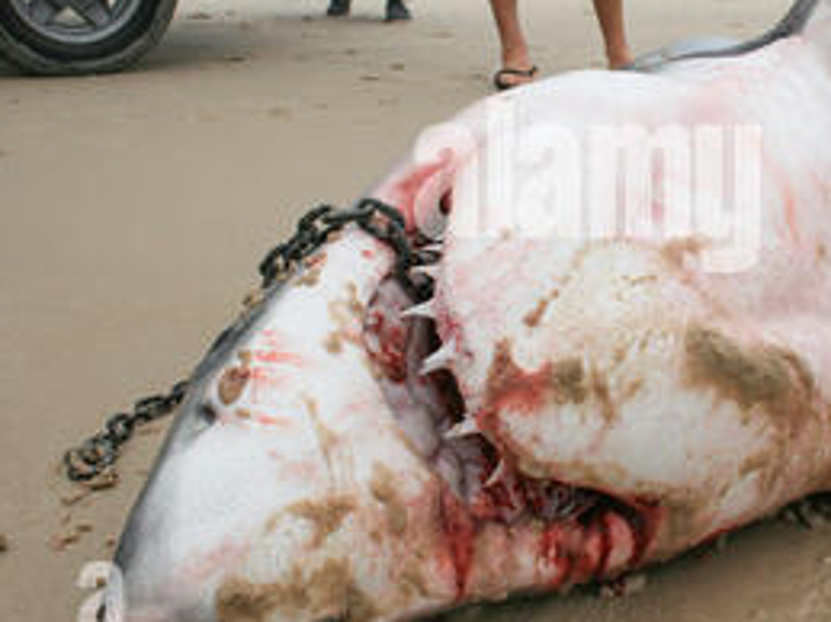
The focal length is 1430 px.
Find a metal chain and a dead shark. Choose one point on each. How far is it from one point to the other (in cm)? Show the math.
Metal chain: at (271, 277), depth ~ 218.0 cm
Dead shark: at (595, 315), depth ~ 187.1 cm
Offset across the image ~ 49.3 cm
Depth offset = 218.0 - 187.1 = 30.9 cm
Total distance = sqrt(offset across the image**2 + depth offset**2) = sqrt(49.3**2 + 30.9**2) = 58.2 cm
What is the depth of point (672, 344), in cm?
187.2
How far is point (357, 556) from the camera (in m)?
1.729
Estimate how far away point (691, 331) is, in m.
1.894
